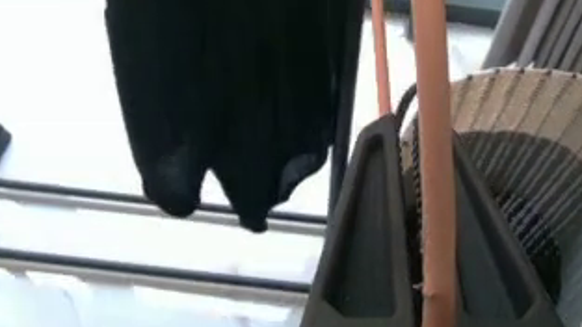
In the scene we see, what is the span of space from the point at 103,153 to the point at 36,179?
0.178 m

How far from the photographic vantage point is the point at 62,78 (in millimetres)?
1774

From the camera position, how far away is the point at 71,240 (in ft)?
5.076

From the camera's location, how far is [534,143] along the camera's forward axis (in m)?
1.171

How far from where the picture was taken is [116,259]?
1512 mm

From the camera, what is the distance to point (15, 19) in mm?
1882

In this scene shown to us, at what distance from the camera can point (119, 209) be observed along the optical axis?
1586 millimetres

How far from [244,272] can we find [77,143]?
1.948 ft

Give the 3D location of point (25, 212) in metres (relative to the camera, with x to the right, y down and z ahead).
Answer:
(-0.664, 0.124, 1.588)

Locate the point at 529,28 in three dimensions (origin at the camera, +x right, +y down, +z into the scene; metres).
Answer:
(0.619, -0.350, 1.493)

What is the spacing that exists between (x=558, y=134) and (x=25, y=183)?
4.255ft

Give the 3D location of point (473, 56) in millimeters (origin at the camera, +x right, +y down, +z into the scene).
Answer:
(530, -309, 1689)

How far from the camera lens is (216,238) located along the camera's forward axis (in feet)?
5.012

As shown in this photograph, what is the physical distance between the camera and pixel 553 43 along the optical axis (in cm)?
145.8

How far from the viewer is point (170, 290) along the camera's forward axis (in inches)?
57.35

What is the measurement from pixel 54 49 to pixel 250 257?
88.0 cm
